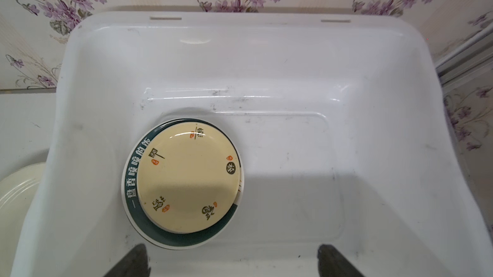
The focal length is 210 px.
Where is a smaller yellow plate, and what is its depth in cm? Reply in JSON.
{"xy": [186, 176], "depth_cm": 33.2}
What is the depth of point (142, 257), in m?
0.092
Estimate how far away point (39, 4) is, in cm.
28.0
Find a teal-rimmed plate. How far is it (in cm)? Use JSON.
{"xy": [130, 176], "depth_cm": 32.2}
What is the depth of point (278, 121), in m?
0.375
